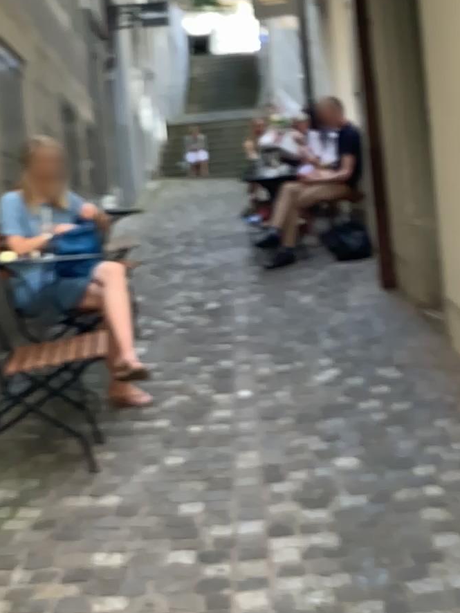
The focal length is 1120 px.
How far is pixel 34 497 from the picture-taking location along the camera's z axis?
3.96m

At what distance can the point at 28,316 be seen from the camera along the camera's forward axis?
4.93 metres

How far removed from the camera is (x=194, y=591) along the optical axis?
312cm

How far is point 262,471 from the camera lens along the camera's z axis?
4.09 metres
